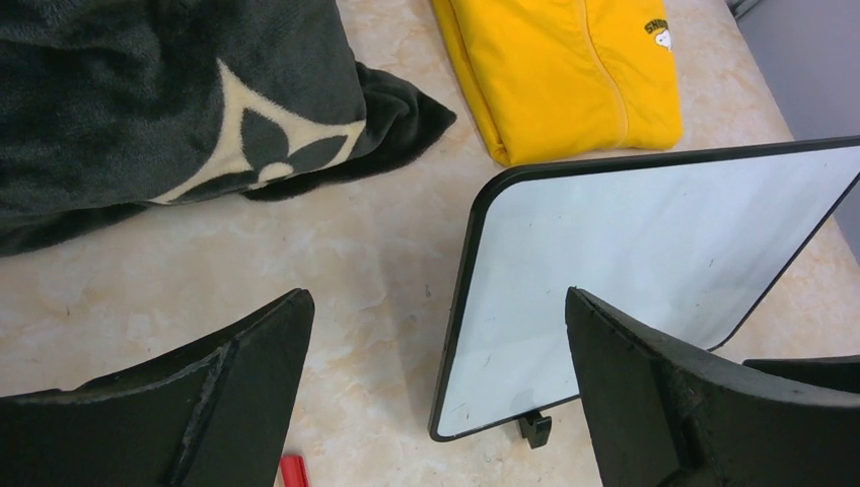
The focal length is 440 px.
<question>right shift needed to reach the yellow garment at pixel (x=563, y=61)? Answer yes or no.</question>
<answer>Yes.</answer>
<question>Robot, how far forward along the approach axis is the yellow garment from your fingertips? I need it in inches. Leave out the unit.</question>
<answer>13.3</answer>
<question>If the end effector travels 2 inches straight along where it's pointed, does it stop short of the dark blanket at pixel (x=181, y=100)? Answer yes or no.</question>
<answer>Yes.</answer>
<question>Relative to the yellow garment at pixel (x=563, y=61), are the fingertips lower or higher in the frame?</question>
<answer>Lower.</answer>
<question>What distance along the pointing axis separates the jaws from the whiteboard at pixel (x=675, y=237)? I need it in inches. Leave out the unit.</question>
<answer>3.3</answer>
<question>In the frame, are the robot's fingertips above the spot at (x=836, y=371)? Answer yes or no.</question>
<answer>Yes.</answer>
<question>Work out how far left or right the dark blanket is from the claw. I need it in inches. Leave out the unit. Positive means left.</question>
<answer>4.9</answer>
